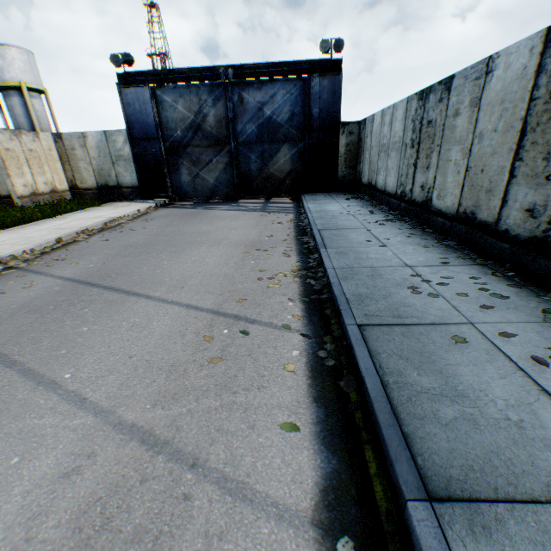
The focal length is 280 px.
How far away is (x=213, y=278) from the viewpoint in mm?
5395

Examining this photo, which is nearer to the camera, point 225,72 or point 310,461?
point 310,461

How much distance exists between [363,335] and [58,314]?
457cm

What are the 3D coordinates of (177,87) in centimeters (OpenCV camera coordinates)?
(-489, -942, 1380)

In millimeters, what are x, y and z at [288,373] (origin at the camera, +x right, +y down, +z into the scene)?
(143, 1046, 2949)

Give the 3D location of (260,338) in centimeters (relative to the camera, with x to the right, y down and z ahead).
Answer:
(-19, 81, 353)

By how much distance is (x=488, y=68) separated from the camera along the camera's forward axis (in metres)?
4.99

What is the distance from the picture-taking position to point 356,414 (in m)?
2.45

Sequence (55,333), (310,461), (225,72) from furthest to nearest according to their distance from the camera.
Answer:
(225,72), (55,333), (310,461)

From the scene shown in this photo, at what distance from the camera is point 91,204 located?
14477 mm

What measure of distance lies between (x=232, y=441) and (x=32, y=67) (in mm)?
40687

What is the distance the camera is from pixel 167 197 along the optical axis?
15.8 metres

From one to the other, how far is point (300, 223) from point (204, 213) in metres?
4.76

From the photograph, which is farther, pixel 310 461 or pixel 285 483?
pixel 310 461

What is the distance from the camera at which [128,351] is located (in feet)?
11.2

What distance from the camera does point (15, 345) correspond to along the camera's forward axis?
143 inches

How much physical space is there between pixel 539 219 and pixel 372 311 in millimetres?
2924

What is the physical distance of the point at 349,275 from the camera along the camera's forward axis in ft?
15.5

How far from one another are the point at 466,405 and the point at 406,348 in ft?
2.48

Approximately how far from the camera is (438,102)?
665 cm

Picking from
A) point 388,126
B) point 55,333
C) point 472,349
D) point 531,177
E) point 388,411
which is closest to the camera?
point 388,411

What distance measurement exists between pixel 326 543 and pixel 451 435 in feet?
3.74

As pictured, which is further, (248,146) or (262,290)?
(248,146)
